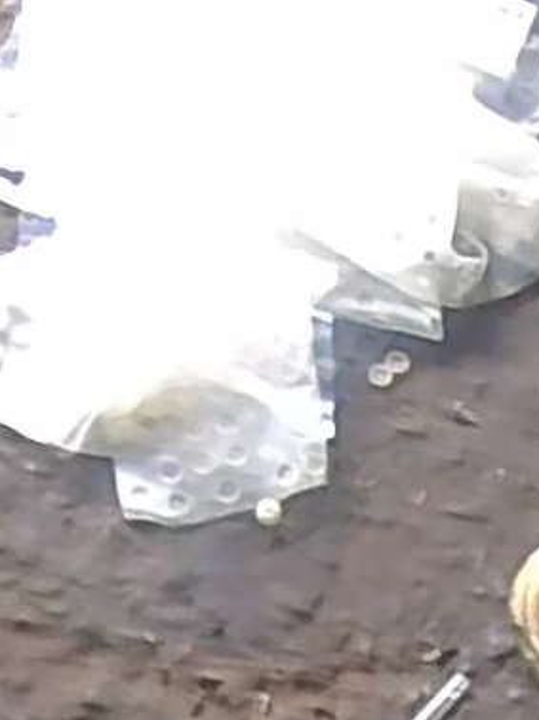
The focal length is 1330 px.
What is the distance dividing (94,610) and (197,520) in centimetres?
7.2

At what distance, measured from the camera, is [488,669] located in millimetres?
700

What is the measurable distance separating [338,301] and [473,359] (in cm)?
8.4

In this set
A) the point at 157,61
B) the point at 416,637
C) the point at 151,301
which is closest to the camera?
the point at 416,637

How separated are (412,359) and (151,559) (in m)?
0.188

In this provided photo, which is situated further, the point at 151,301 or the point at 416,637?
the point at 151,301

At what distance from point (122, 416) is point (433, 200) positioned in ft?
0.719

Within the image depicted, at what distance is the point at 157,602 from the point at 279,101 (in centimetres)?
33.4

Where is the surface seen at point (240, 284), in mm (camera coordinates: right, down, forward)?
(-17, -44, 774)

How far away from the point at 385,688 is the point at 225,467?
0.141 metres

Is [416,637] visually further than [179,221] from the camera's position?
No

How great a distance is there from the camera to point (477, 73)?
2.740ft

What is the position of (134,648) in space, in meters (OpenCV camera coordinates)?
(-0.071, 0.148, 0.712)

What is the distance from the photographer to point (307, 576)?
2.388 feet

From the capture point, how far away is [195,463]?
74.5cm

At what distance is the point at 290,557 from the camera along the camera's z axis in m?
0.731

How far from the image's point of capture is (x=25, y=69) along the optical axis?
34.85 inches

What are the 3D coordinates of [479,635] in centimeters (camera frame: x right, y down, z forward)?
(10.7, 13.9, 70.8)

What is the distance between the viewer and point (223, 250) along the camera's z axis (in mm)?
786

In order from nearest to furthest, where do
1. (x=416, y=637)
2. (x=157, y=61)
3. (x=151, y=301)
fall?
(x=416, y=637), (x=151, y=301), (x=157, y=61)

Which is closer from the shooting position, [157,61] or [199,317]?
[199,317]

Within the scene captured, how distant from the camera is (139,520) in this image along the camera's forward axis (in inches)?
29.11

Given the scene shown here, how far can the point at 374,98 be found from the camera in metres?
0.854
